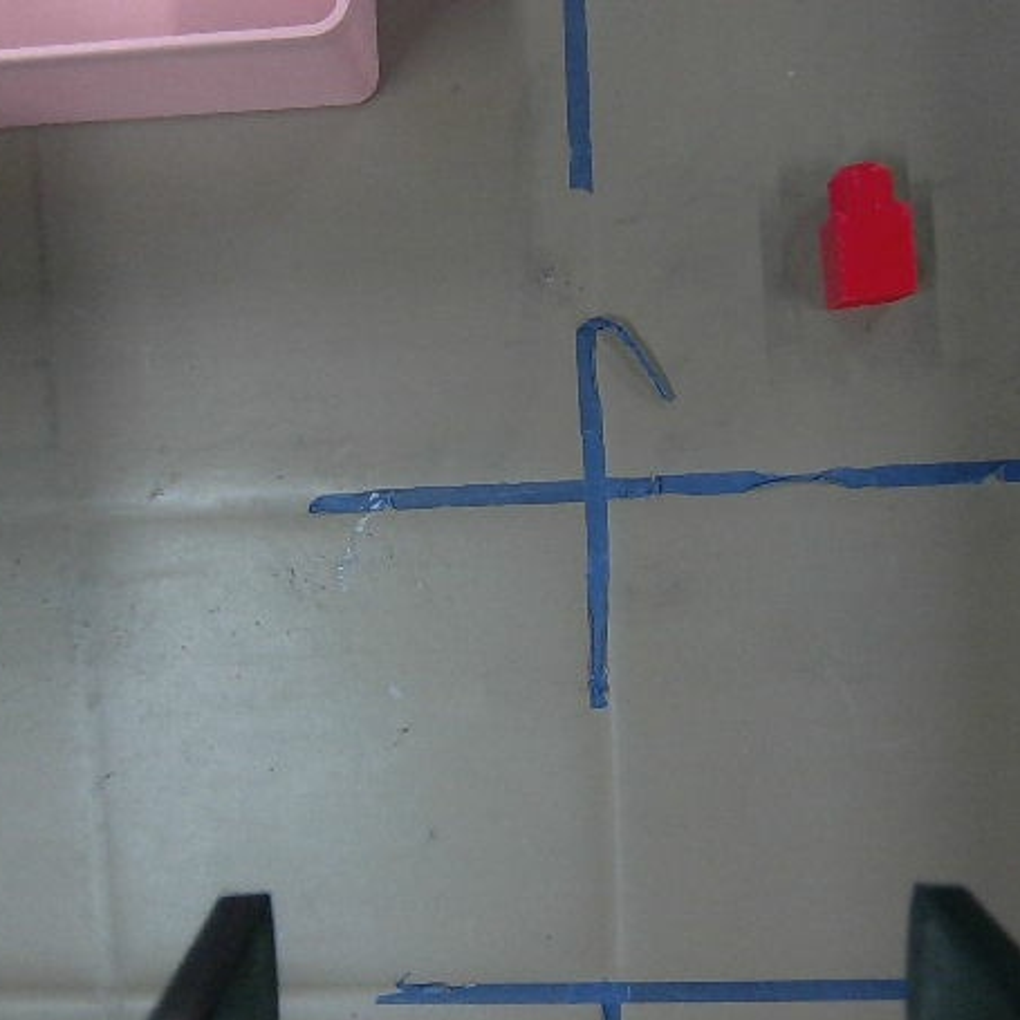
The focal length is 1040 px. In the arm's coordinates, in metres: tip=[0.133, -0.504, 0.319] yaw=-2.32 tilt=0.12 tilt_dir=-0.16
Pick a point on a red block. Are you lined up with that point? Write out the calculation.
Red block: at (870, 247)
Going straight down, the gripper lands at: (585, 652)
Gap right in the image ~ 0.122 m
Gap up in the image ~ 0.172 m
Image right, in the arm's axes = (cos(yaw), sin(yaw)) = (cos(-2.32), sin(-2.32)) = (-0.681, -0.732)
Image up, in the arm's axes = (-sin(yaw), cos(yaw)) = (0.732, -0.681)
Move = gap right * image right + gap up * image up = 0.122 * (-0.681, -0.732) + 0.172 * (0.732, -0.681) = (0.043, -0.206) m
Goal = tip + move = (0.133, -0.504) + (0.043, -0.206) = (0.176, -0.710) m
Distance to move = sqrt(0.043**2 + (-0.206)**2) = 0.210 m
Lined up (within 0.02 m)? 0.210 >= 0.02, so no
